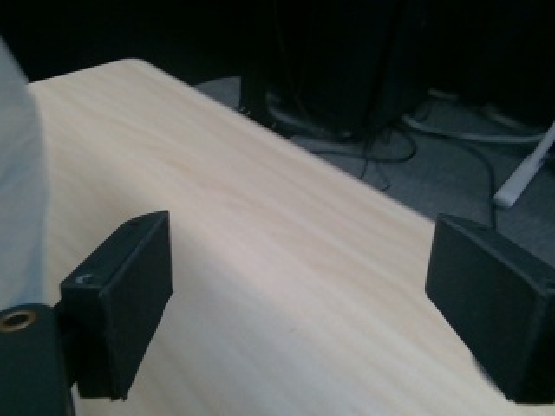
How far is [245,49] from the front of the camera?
142.0 centimetres

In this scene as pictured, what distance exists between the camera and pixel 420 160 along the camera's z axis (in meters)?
1.65

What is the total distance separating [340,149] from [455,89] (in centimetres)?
85.3

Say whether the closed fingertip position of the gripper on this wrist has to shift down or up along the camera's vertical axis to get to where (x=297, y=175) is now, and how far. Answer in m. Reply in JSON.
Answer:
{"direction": "up", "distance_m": 0.037}

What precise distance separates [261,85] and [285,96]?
17.3 cm

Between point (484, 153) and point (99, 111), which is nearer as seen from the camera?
point (99, 111)

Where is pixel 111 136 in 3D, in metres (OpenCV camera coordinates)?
(-0.171, -0.074, 0.382)

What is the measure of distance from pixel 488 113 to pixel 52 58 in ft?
6.43

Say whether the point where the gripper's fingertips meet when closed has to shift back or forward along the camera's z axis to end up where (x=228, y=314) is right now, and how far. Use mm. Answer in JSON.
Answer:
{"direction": "forward", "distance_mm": 134}

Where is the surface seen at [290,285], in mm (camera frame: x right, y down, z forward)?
(9, 55, 268)

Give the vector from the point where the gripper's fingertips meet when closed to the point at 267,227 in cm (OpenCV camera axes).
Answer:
(-1.2, 1.0, 19.5)

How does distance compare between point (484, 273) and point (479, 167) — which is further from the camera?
point (479, 167)

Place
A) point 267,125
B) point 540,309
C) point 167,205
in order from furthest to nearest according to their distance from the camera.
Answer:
point 267,125 > point 167,205 > point 540,309

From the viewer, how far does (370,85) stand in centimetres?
142.9

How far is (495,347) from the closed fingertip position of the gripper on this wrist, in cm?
5.7

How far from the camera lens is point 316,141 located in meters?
1.67

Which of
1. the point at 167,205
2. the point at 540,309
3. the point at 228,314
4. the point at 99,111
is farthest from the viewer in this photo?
the point at 99,111

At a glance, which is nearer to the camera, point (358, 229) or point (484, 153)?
point (358, 229)

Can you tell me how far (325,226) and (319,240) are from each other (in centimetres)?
1.8

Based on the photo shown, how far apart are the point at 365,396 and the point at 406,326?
5.9 centimetres

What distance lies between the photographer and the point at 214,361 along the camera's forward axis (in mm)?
222

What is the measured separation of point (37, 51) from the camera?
2.617 ft

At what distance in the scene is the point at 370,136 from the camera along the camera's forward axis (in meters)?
1.64

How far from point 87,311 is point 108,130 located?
1.207ft

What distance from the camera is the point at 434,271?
9.9 cm

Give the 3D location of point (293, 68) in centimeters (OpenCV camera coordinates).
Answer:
(6.7, -57.9, 156.3)

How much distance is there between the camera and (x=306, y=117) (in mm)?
1657
